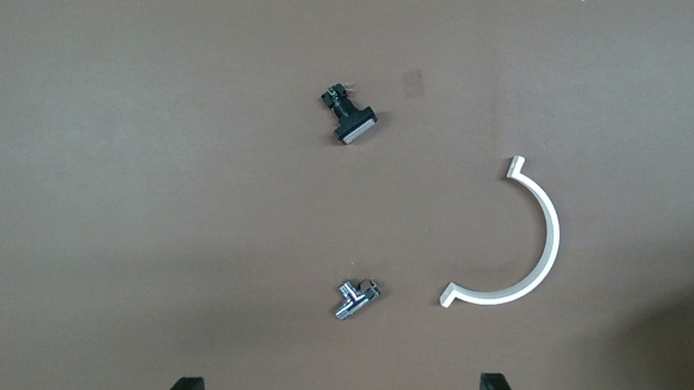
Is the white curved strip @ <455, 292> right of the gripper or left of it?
right
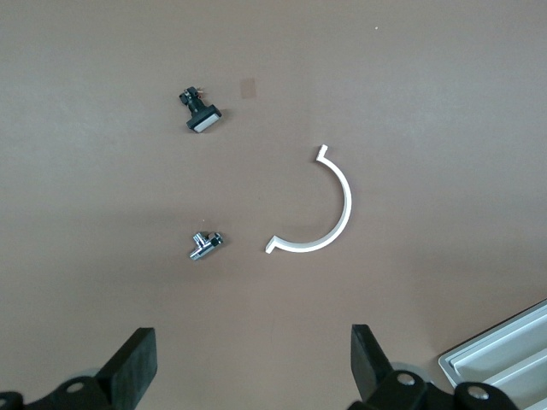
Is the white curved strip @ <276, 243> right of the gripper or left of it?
right
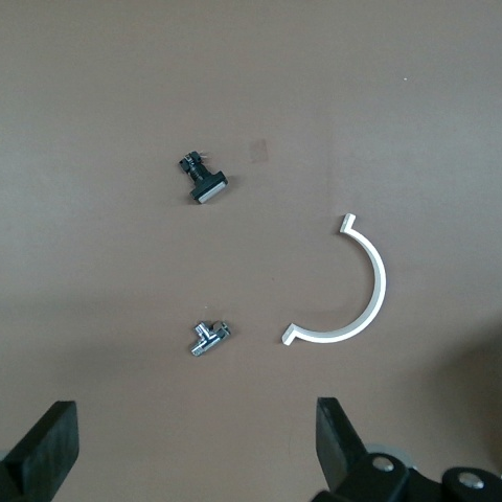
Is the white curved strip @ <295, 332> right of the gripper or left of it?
right
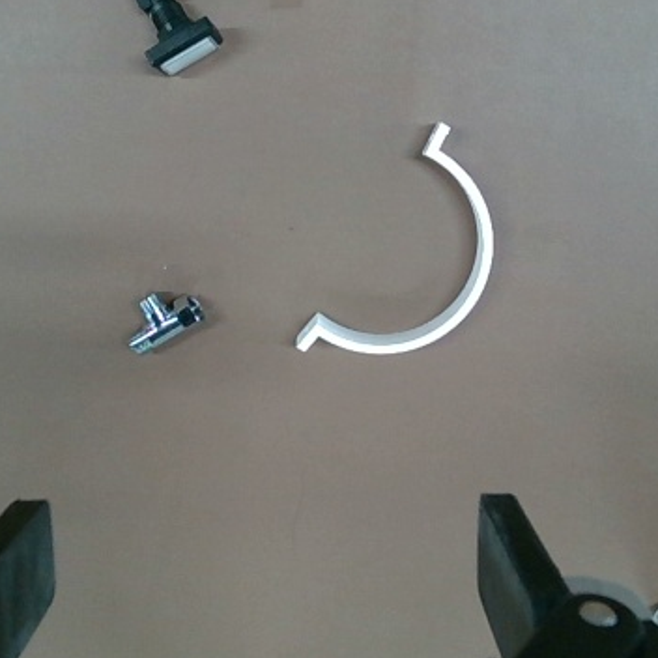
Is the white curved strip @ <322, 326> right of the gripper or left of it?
right
